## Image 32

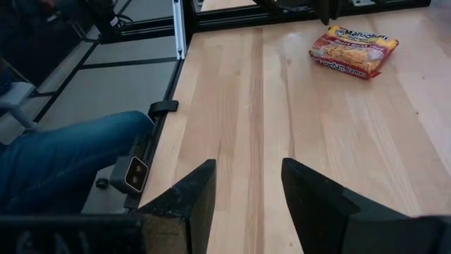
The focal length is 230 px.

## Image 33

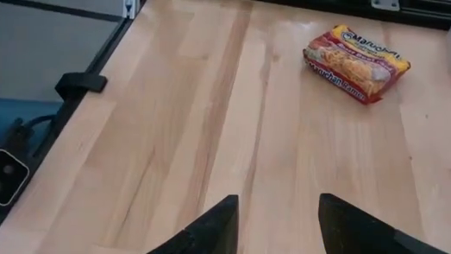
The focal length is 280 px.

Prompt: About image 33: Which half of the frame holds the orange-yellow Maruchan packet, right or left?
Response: right

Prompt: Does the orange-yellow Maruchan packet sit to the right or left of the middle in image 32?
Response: right

